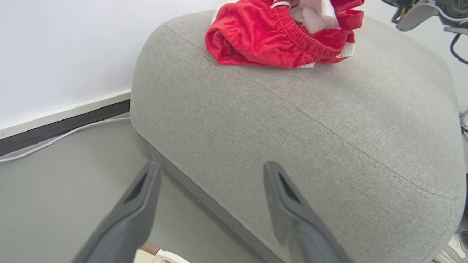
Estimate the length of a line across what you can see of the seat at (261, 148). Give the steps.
True size: about 49.5 cm
Edge pixels: (143, 144), (465, 157)
Size in the image = sqrt((465 - 143)^2 + (157 - 144)^2) = 322 px
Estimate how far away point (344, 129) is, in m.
0.300
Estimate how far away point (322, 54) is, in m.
0.327
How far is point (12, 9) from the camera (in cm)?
35.7
